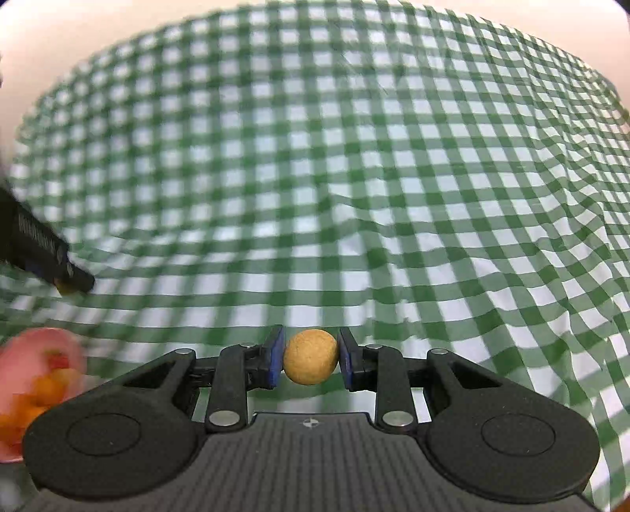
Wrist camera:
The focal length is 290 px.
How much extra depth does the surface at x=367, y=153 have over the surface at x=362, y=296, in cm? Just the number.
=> 15.2
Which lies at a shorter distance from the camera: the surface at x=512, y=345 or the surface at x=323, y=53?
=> surface at x=512, y=345
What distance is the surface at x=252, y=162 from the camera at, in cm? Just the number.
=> 49.3
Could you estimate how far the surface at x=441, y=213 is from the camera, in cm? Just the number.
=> 40.4
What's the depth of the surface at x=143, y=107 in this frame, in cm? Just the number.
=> 46.2
